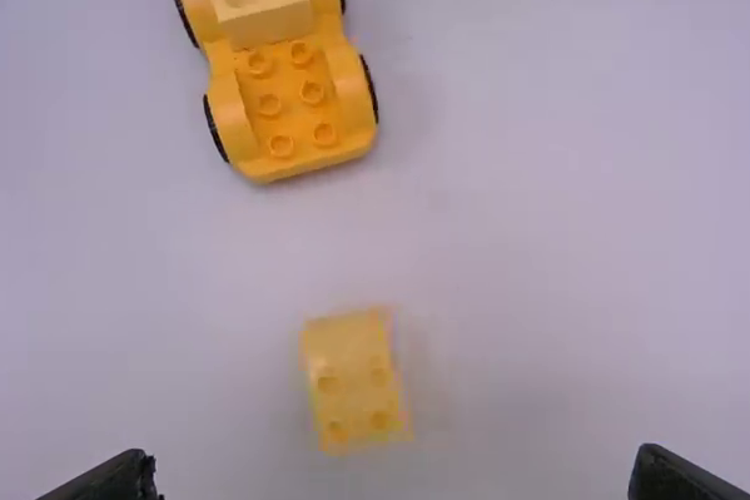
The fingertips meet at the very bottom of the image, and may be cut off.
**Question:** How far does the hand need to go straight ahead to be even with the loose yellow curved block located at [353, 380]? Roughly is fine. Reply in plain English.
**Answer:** Along the tool axis, the loose yellow curved block located at [353, 380] sits beyond the tool tip by 7 centimeters.

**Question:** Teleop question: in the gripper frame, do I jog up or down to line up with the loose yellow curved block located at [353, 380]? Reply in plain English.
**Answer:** For pointing at the loose yellow curved block located at [353, 380], the required vertical shift in the gripper's own frame is down.

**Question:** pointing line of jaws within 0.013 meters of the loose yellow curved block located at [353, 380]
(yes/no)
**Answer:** no

